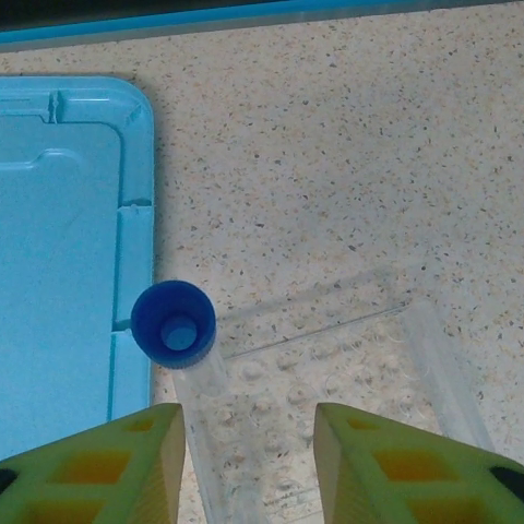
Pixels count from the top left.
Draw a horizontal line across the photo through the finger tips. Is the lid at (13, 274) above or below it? Above
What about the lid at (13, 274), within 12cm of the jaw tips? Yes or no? No
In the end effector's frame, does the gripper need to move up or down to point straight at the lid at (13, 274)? Down
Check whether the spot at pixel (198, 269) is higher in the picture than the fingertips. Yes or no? Yes
